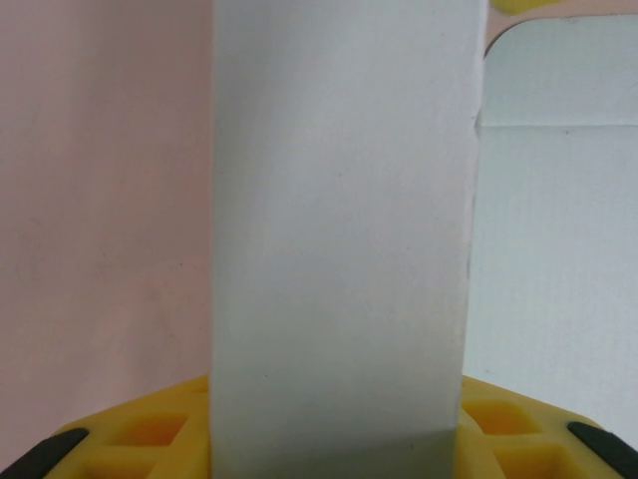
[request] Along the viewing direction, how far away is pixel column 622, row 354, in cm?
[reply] 14.5 centimetres.
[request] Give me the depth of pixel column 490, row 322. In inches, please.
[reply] 5.9 inches.
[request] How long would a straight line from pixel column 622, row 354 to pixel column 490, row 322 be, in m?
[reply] 0.049 metres.
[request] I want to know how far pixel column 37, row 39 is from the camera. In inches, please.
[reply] 6.5 inches.
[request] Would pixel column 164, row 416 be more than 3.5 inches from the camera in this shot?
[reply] No.
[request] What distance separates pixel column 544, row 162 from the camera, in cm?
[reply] 14.3 centimetres.
